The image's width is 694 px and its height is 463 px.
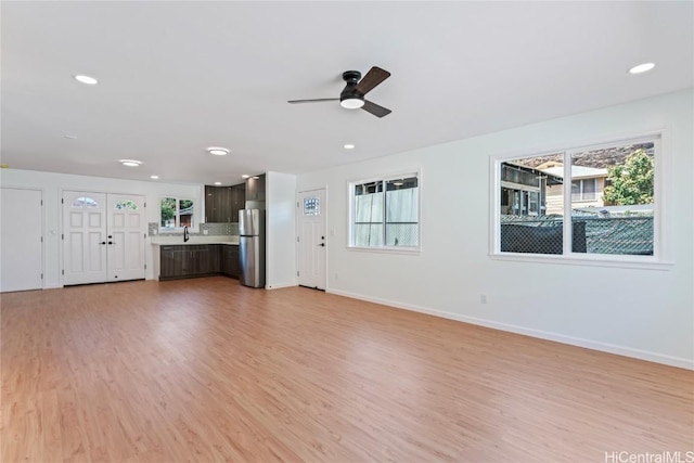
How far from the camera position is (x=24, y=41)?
6.86 feet

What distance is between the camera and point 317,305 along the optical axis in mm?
5359

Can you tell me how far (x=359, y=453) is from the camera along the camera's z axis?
181cm

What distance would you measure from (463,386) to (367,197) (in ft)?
12.6

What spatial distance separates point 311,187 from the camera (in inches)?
269

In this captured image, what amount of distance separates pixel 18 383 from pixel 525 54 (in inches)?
184

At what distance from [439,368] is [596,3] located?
9.19ft

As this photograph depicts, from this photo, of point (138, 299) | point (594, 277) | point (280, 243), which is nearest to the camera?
point (594, 277)

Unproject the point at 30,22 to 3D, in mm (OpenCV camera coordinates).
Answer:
(-1868, -1237, 1896)

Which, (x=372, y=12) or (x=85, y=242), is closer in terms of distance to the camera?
(x=372, y=12)

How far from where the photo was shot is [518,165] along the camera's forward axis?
4.04m

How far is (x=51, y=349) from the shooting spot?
3363mm

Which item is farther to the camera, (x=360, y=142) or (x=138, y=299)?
(x=138, y=299)

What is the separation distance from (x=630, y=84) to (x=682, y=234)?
1443 mm

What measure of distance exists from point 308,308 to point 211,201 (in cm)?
539

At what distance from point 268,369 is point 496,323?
2854 millimetres

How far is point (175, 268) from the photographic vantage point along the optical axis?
8.02m

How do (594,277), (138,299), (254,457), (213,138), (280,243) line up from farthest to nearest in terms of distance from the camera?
(280,243)
(138,299)
(213,138)
(594,277)
(254,457)

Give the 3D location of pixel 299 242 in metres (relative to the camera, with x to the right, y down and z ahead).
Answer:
(-1.05, 0.24, 7.17)

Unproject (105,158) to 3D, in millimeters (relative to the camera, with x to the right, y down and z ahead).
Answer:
(-4133, -1244, 5496)

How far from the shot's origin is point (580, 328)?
3.43 meters

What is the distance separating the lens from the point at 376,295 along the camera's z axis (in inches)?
218

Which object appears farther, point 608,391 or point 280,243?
point 280,243
